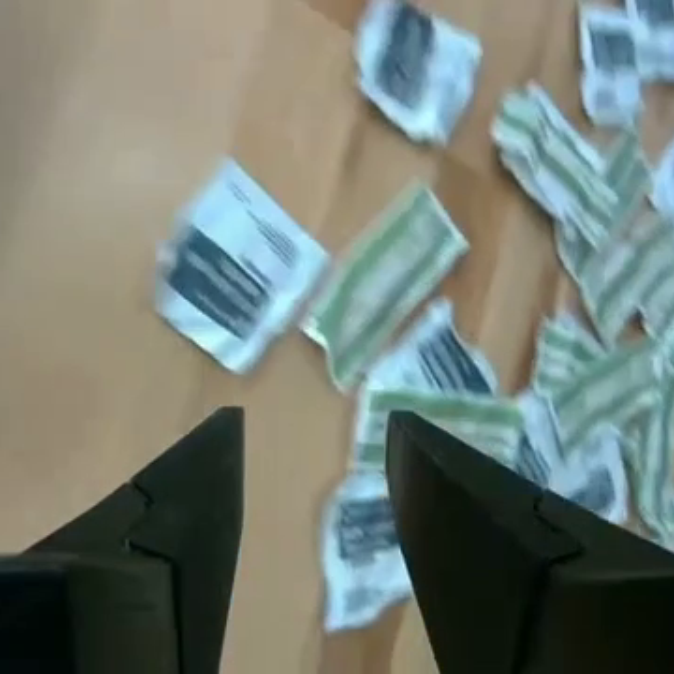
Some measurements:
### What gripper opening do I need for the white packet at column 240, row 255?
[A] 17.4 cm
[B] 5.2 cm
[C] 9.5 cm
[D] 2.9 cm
B

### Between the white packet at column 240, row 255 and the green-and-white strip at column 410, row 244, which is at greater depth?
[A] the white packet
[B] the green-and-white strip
B

